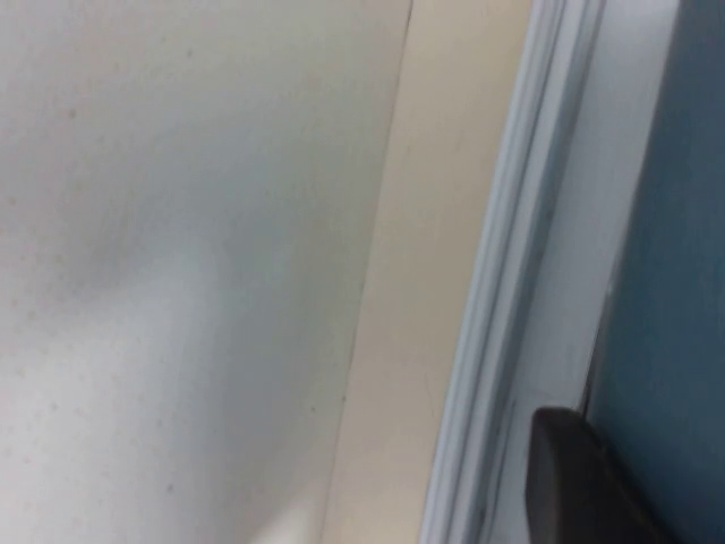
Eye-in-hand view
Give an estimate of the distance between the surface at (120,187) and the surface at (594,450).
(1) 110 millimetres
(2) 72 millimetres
(2) 72 millimetres
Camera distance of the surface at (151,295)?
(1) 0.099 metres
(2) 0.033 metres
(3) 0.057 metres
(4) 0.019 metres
(1) 0.099 metres
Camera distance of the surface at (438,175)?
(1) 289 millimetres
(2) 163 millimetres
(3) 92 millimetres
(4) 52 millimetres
(2) 163 millimetres
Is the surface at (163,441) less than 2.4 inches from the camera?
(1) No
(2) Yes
(1) No
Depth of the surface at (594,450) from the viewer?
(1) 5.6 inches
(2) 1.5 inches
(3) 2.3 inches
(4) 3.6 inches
(4) 3.6 inches
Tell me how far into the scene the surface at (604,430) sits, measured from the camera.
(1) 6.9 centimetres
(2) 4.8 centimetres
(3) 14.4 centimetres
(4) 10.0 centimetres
(4) 10.0 centimetres
